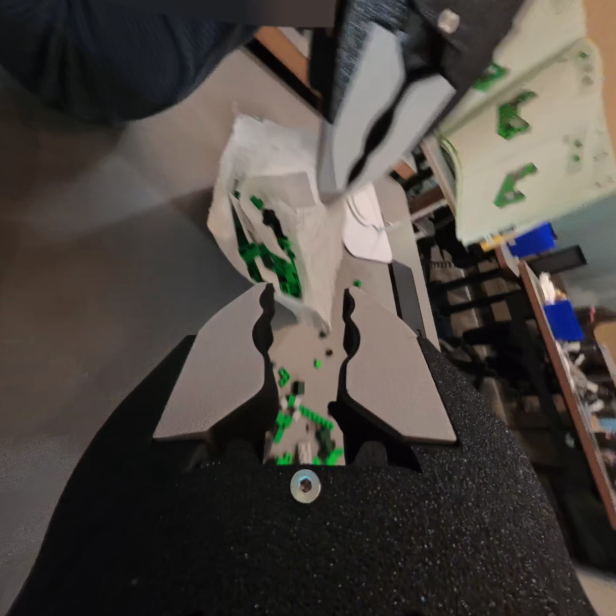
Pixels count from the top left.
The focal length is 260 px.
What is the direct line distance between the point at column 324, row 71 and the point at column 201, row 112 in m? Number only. 0.254
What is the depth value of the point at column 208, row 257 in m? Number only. 0.269
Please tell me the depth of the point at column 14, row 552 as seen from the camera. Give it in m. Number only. 0.142
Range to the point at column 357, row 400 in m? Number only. 0.070
